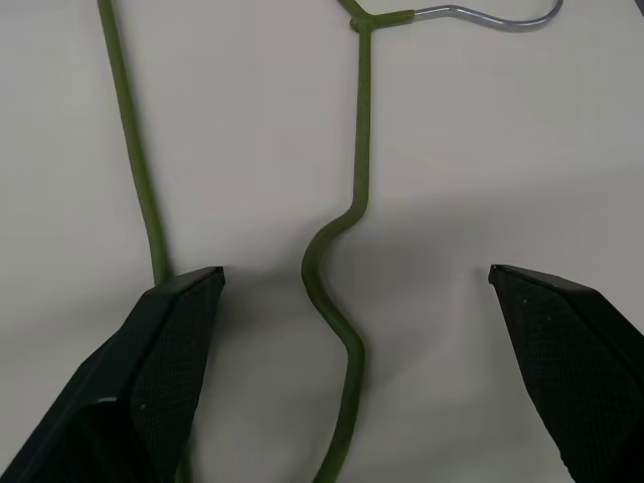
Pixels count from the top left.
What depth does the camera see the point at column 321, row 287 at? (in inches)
~4.0in.
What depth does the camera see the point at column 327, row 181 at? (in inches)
~4.4in.
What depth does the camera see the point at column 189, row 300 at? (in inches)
~3.1in.
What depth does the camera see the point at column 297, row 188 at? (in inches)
~4.3in.
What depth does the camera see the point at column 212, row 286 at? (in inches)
~3.4in.
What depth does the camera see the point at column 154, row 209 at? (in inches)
~4.0in.
